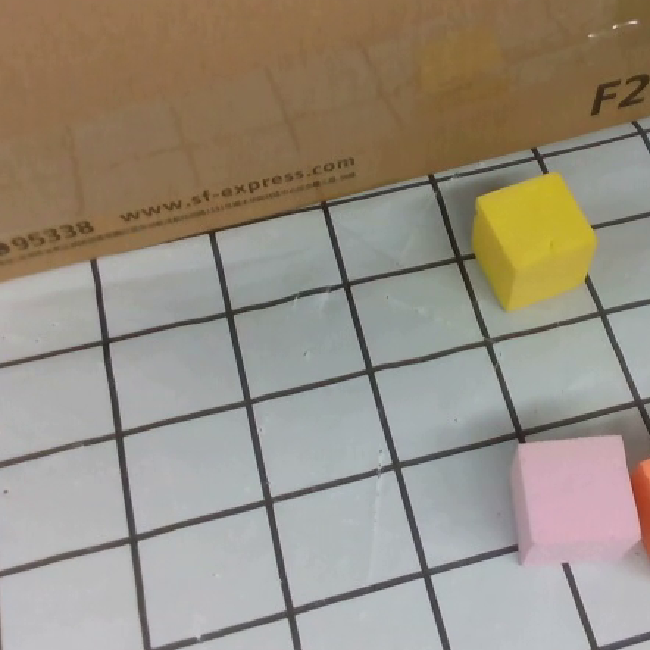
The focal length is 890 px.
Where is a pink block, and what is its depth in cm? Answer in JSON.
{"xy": [574, 502], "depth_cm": 29.9}
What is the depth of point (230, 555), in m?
0.326
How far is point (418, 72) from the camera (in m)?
0.333
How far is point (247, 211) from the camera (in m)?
0.381
